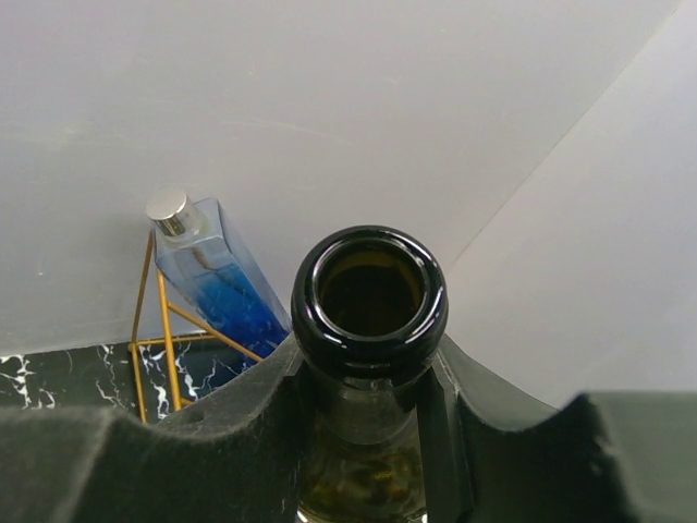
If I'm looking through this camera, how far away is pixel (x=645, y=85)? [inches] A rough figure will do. About 19in.
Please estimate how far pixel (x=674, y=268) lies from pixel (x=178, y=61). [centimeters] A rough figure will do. About 50cm.
